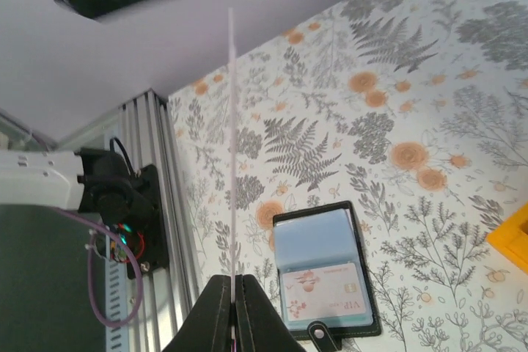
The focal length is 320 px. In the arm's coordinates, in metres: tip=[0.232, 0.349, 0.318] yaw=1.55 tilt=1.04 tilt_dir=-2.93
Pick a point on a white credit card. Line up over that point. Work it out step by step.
White credit card: pixel (323, 289)
Where the gripper would land: (345, 349)
Error right in the picture ≈ -0.012 m
Error up in the picture ≈ 0.061 m
Picture right, in the arm's axes = (cos(yaw), sin(yaw)) = (cos(1.55), sin(1.55)) = (0.021, 1.000)
Picture up, in the arm's axes = (-sin(yaw), cos(yaw)) = (-1.000, 0.021)
Move = error right × picture right + error up × picture up = -0.012 × (0.021, 1.000) + 0.061 × (-1.000, 0.021) = (-0.061, -0.011) m
New position = tip + move = (0.232, 0.349) + (-0.061, -0.011) = (0.171, 0.338) m
Length of the move = √((-0.061)² + (-0.011)²) = 0.062 m
Already lined up (within 0.02 m)? 0.062 ≥ 0.02, so no
